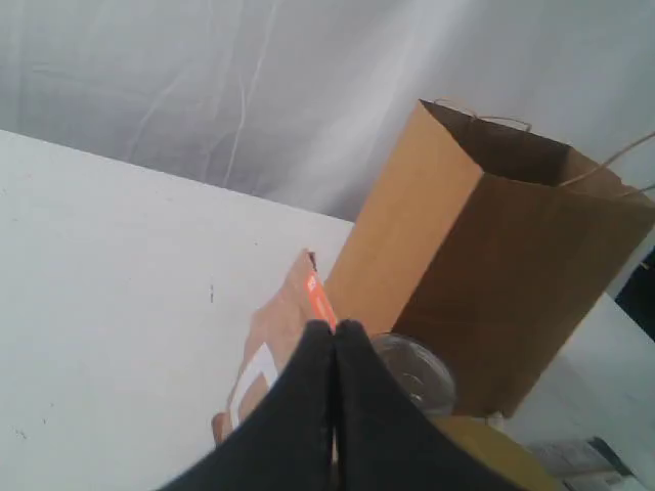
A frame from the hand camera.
[INFO] the spot at column 185, row 328 depth (from camera): 0.49 metres
[INFO] the spot at column 17, row 216 depth (from camera): 0.54 metres
[INFO] the spot at column 331, row 327 depth (from camera): 0.11 metres
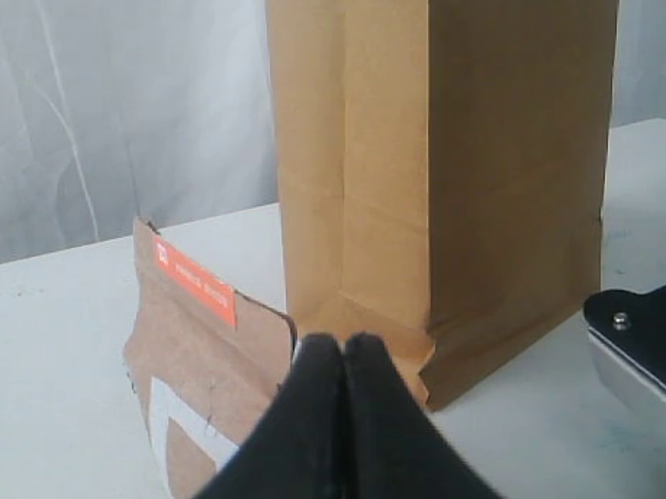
[INFO] the spot at column 450, row 303 depth (from camera): 0.41 metres
[INFO] the spot at column 427, row 372 depth (from camera): 0.43 metres
[INFO] the spot at column 409, row 208 depth (from camera): 0.39 metres
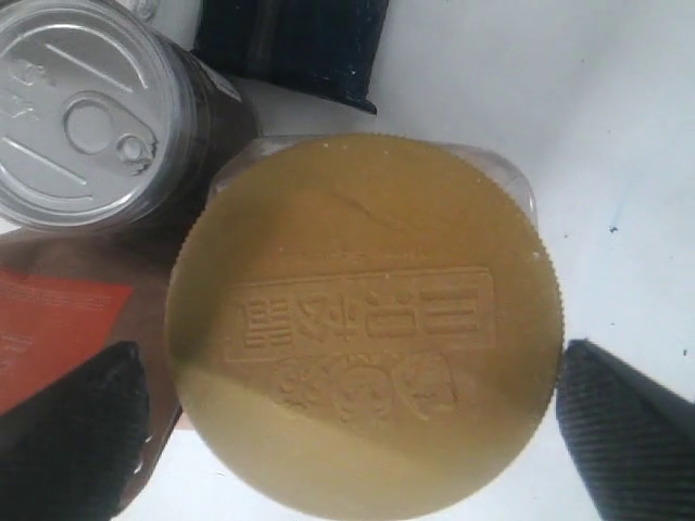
[INFO] the spot at column 91, row 407 depth (from camera): 0.10 metres
[INFO] the spot at column 97, row 216 depth (from camera): 0.17 metres
[INFO] the spot at column 337, row 427 depth (from camera): 0.12 metres
